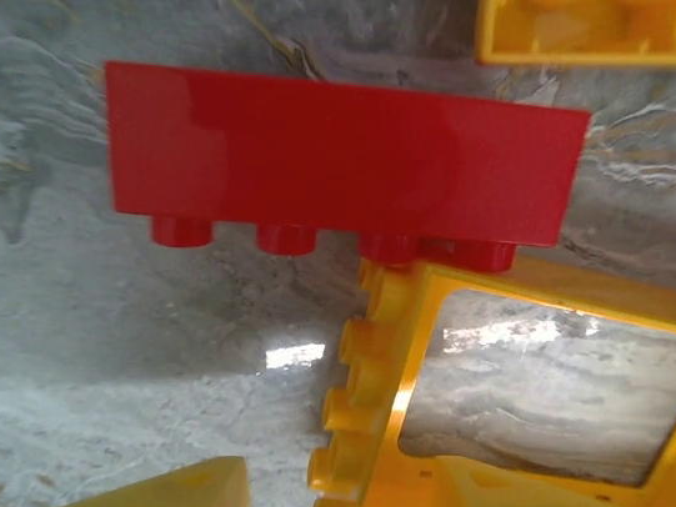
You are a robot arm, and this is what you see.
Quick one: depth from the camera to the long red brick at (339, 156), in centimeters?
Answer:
It's roughly 6.5 centimeters from the lens.
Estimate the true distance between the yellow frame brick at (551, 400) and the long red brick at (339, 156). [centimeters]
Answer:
Looks like 8.8 centimeters.
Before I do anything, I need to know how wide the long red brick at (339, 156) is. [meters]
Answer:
About 0.019 meters, judging by the image.
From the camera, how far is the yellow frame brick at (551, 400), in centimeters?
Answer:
I'd estimate 12.0 centimeters.
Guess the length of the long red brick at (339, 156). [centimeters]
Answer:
I'd guess 6.2 centimeters.
